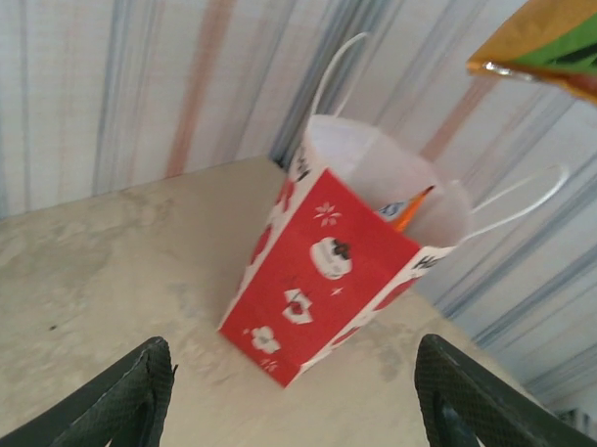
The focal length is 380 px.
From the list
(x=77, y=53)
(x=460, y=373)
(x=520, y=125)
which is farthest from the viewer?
(x=520, y=125)

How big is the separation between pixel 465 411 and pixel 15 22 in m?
0.448

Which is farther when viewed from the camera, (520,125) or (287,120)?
(287,120)

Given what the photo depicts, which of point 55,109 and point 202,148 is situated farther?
point 202,148

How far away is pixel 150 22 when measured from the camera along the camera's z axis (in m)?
0.431

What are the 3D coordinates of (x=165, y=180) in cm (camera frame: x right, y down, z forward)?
(-22.4, -7.3, 63.6)

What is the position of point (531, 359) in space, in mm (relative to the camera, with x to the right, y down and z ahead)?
(421, 245, 693)

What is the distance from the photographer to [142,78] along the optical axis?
47.5 cm

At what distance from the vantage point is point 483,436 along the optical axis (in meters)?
0.066

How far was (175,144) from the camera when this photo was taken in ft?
1.978

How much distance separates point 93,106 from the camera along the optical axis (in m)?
0.450

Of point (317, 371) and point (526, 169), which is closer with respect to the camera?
point (317, 371)

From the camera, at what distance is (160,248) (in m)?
0.529

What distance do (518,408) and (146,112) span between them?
0.548 metres

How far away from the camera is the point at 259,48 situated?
1.949ft

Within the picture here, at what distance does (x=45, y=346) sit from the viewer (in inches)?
14.88

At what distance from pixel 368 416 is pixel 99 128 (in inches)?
19.72

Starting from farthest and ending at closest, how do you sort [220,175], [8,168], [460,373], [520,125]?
[220,175], [520,125], [8,168], [460,373]

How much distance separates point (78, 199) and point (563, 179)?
2.365 ft

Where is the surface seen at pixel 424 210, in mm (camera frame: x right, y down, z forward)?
(159, -16, 487)

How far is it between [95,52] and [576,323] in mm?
802

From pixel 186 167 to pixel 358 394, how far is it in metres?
0.454

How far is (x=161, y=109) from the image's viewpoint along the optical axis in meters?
0.532
